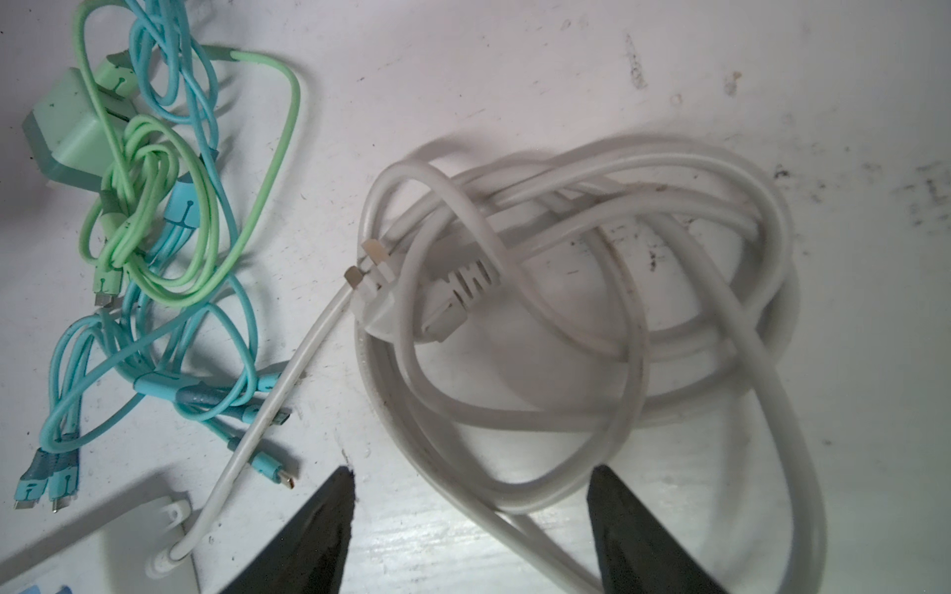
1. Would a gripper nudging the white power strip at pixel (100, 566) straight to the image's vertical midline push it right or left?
right
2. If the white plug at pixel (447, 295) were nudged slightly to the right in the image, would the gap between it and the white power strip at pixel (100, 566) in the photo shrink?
no
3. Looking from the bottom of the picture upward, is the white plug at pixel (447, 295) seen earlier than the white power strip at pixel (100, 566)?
no
